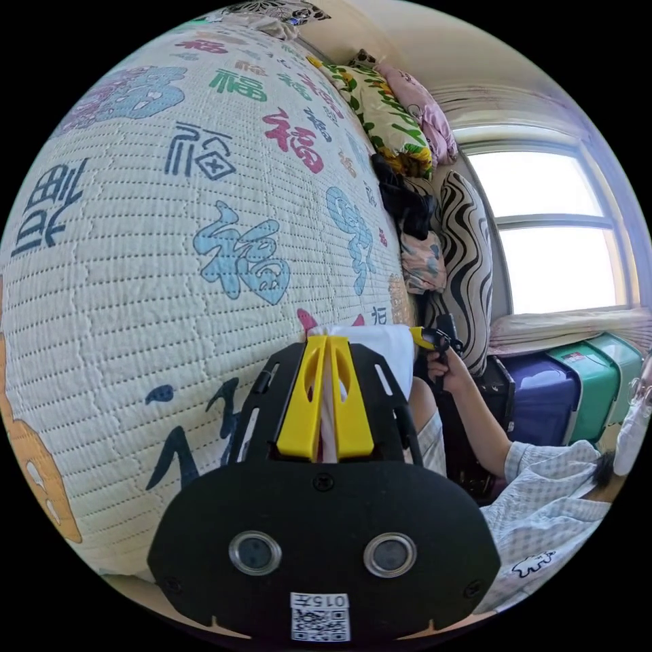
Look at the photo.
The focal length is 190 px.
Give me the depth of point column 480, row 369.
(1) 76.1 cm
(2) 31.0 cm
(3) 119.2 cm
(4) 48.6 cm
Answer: (1)
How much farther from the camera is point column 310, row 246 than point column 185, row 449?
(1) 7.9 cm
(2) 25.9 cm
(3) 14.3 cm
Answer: (3)
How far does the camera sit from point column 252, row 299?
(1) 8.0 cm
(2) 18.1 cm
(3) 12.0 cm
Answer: (2)
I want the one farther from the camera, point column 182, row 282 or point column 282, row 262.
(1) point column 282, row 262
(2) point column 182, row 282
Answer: (1)
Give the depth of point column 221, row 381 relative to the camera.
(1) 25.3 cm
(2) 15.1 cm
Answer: (2)
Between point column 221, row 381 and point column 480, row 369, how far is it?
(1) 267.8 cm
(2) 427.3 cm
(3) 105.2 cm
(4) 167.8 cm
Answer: (3)
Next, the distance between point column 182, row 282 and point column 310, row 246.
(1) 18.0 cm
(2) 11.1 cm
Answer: (1)
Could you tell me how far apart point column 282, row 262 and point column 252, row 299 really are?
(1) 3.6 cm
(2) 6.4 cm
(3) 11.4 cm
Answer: (2)
